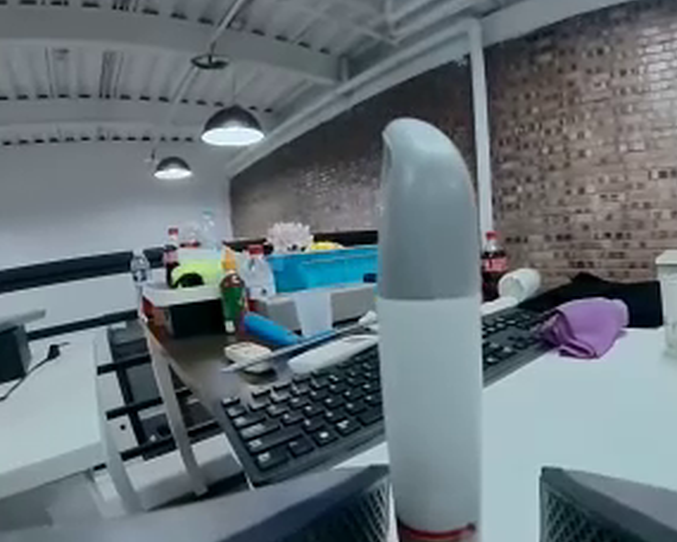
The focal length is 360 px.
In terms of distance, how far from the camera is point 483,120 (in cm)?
227.5

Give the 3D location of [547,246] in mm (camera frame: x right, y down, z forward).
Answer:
(1348, -184, 2075)

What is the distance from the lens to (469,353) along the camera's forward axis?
0.07 m

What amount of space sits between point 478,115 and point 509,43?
60.7 centimetres

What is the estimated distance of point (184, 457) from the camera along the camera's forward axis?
4.424 feet

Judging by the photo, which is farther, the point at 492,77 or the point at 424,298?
the point at 492,77

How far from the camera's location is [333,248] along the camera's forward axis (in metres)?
1.32

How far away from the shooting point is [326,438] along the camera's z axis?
0.817 feet

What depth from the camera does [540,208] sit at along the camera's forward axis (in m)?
2.10

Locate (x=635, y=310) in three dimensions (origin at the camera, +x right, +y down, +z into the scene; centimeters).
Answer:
(43.8, 5.6, 41.1)

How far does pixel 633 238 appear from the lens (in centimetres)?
161.3

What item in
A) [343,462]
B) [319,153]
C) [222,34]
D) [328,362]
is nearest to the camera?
[343,462]

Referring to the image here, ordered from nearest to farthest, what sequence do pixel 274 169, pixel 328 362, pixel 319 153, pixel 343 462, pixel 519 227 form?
pixel 343 462
pixel 328 362
pixel 519 227
pixel 319 153
pixel 274 169

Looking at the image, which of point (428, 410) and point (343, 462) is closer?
point (428, 410)

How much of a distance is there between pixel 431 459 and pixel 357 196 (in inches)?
145.99

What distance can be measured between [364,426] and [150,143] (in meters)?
5.72

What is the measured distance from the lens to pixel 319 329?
65.1 cm

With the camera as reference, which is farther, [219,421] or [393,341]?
[219,421]

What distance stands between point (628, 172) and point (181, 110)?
196.89 inches

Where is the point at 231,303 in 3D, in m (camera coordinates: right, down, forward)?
(-0.228, 0.066, 0.793)

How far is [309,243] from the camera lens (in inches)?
58.40

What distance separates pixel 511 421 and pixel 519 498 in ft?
0.30

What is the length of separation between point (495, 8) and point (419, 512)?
10.264 feet
